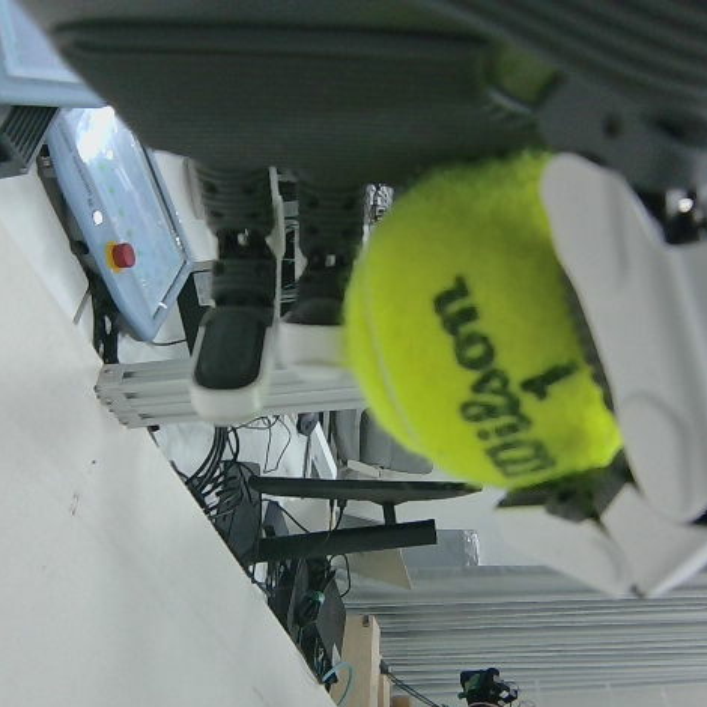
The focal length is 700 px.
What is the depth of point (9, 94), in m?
0.54
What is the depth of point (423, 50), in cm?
7.9
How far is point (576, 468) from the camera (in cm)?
10.6
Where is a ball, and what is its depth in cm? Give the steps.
Position in the image: (464, 352)
Edges: (425, 178), (506, 488)
Apparent size = √((506 - 425)² + (488 - 178)²) = 320 px
Actual size ≈ 5.0 cm
Distance = focal length · actual size / apparent size = 700 · 5.0 / 320 = 10.9 cm
